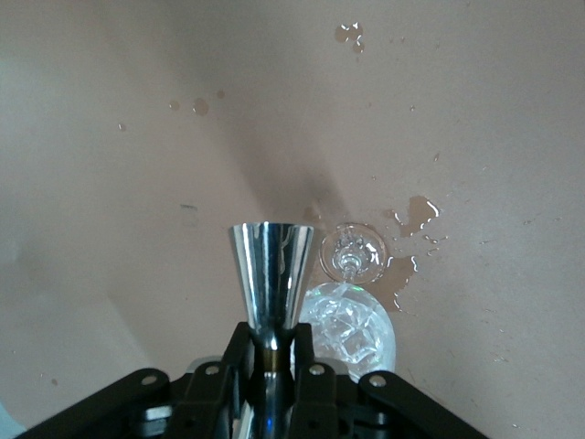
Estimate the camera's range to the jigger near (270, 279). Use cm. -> 14.2 centimetres
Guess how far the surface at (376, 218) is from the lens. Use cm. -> 34.6 centimetres
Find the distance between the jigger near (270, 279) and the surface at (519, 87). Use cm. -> 27.0 centimetres
